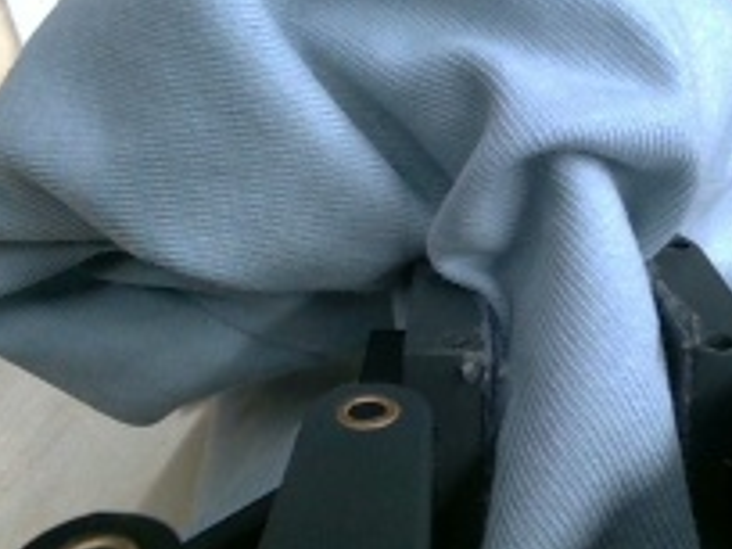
Prompt: Is point (x=331, y=443) or is point (x=91, y=91) the farther one from the camera? Tell me briefly.
Response: Of point (x=331, y=443) and point (x=91, y=91), the camera is farther from point (x=91, y=91).

Prompt: How far is point (x=148, y=98) from me, looking through this camera? Tell me briefly.
Response: Measured from the camera, point (x=148, y=98) is 9.8 cm away.

Prompt: What's the range from the camera to point (x=357, y=199)? Tell me briefly.
Response: From the lens, point (x=357, y=199) is about 9.7 cm away.

Prompt: Point (x=113, y=87): less than 4.2 cm from camera?
Response: no

Prompt: What's the camera depth reading for point (x=665, y=16)? Tell me briefly.
Response: From the viewpoint of this photo, point (x=665, y=16) is 8.5 cm away.

